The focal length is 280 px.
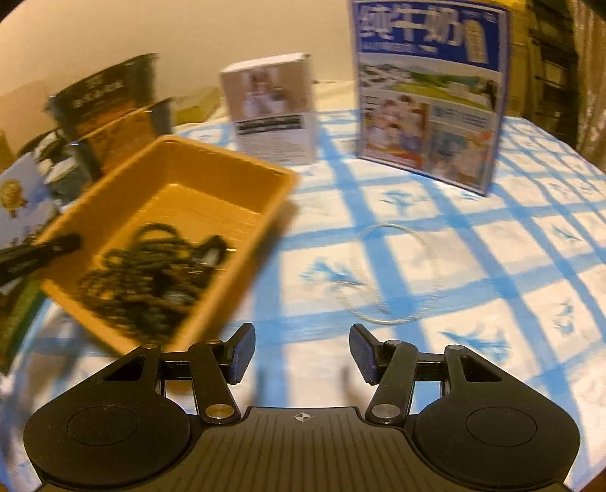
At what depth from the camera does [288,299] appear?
0.26m

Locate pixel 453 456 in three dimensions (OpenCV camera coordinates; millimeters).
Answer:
(29, 37, 39)

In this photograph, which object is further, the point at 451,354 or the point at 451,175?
the point at 451,175

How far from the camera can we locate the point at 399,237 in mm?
297

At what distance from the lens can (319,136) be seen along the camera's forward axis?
550 millimetres

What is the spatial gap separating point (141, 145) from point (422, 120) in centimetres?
42.4

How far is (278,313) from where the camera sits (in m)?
0.24

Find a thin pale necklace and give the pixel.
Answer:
(390, 272)

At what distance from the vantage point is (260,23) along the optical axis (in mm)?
836

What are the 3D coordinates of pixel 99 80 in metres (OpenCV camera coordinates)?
(-0.291, -0.259, 0.262)

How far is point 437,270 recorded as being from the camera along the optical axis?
0.26m

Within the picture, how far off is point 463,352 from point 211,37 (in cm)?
129.9

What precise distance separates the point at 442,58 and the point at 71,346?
574 mm

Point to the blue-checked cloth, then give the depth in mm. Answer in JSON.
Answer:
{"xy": [492, 265], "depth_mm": 249}

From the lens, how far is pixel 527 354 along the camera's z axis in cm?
17.2

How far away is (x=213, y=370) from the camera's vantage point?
75 mm

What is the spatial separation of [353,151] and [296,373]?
403 millimetres

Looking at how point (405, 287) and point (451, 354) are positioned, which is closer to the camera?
point (451, 354)

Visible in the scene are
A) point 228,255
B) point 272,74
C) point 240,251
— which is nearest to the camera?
point 240,251
